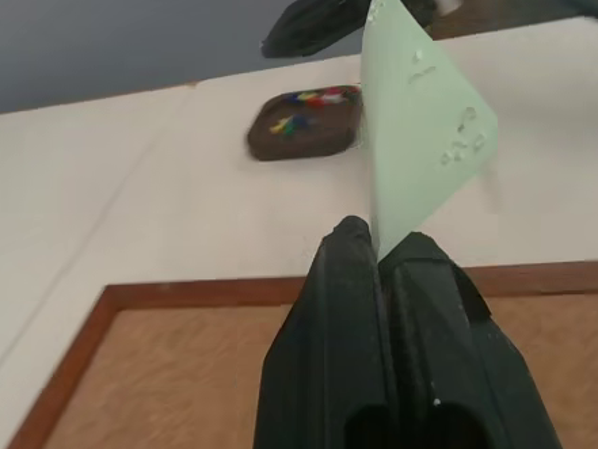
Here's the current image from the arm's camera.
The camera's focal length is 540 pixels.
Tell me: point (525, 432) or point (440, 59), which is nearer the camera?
point (525, 432)
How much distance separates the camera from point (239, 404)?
23.6 cm
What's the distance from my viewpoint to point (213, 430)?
22.9 cm
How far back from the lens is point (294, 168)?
39.7 cm
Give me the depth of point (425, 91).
9.5 cm
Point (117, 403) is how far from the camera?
25.5 cm
